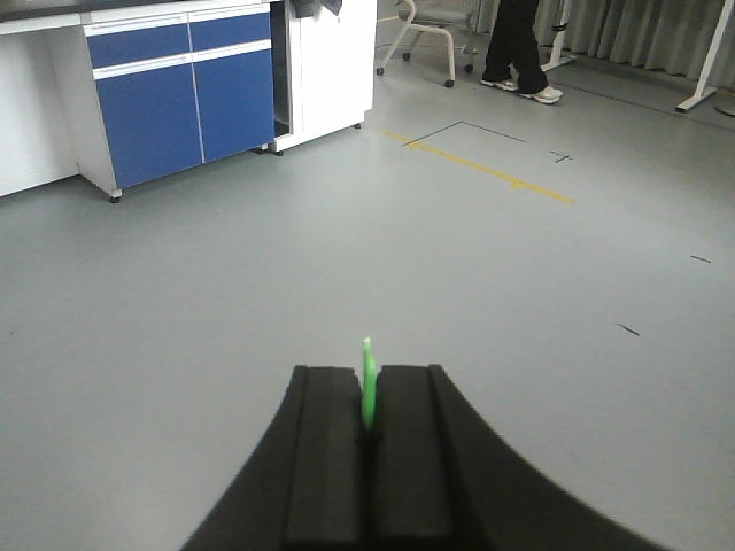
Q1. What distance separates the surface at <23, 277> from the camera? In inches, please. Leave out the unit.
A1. 71.3

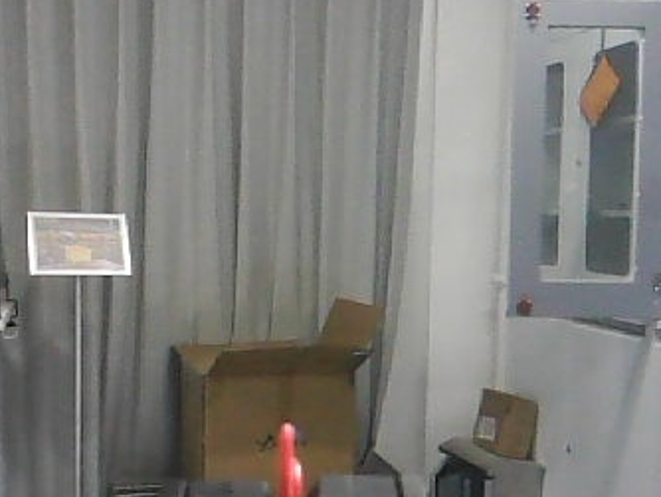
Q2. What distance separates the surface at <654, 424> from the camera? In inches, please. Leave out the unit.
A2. 102.5

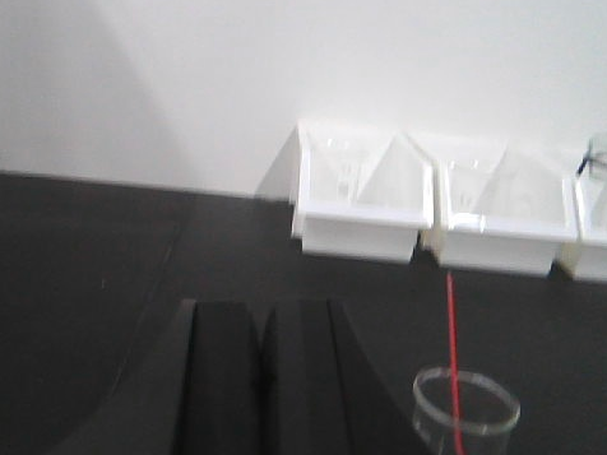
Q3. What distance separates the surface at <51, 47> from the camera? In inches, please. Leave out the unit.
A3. 32.9

